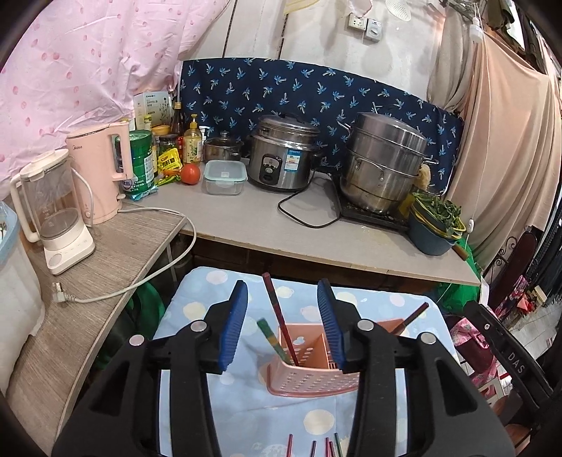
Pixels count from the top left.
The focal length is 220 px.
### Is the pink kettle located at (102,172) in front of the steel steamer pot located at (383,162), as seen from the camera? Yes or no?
yes

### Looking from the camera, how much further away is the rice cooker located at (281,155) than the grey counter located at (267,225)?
9.2 centimetres

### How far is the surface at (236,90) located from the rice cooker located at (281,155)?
46.6 centimetres

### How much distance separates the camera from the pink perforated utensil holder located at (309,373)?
20.6 centimetres

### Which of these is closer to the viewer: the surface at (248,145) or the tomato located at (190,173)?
the tomato located at (190,173)

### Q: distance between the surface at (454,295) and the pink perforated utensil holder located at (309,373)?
90.4 centimetres

